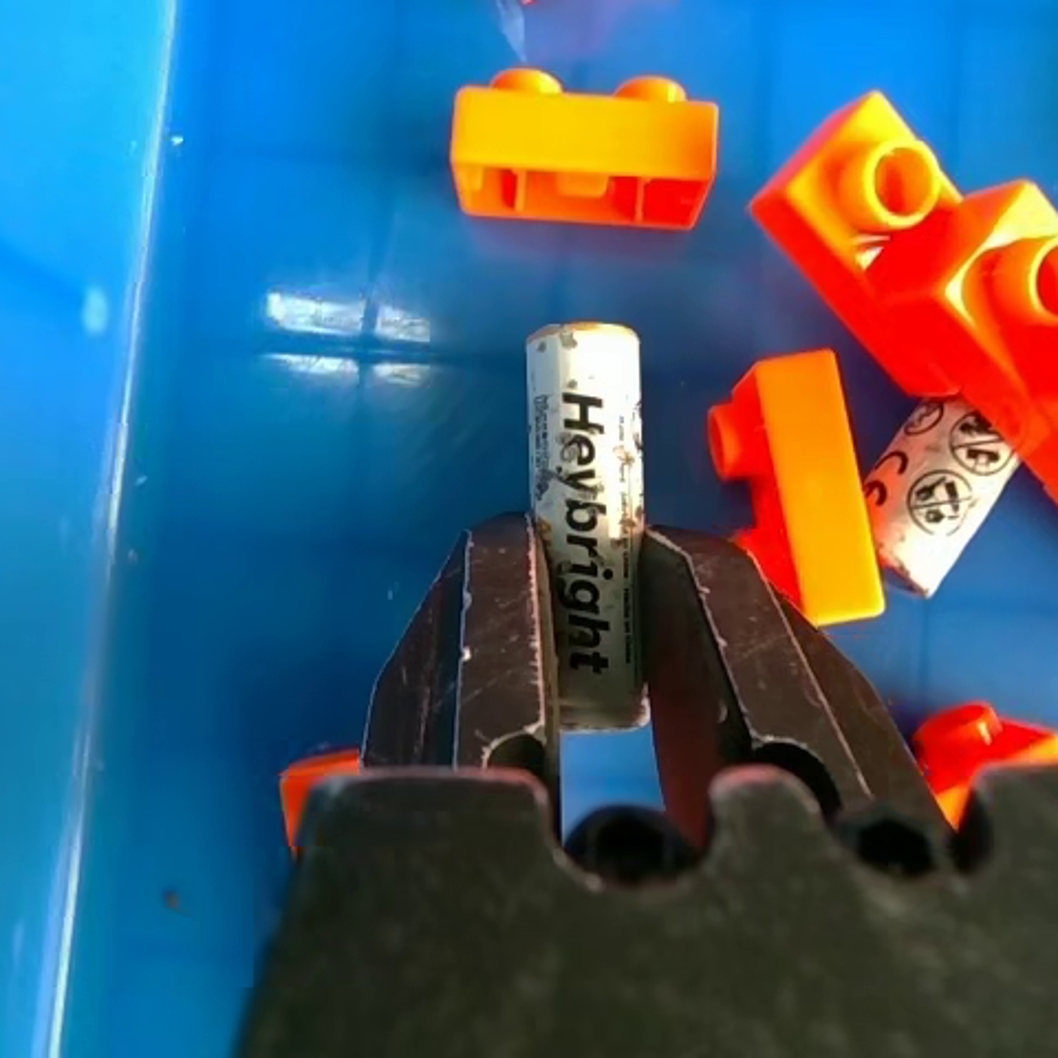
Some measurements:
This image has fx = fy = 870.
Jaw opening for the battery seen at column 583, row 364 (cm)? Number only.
1.3
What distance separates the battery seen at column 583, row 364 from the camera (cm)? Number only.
10.7
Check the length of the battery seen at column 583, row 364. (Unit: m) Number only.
0.050
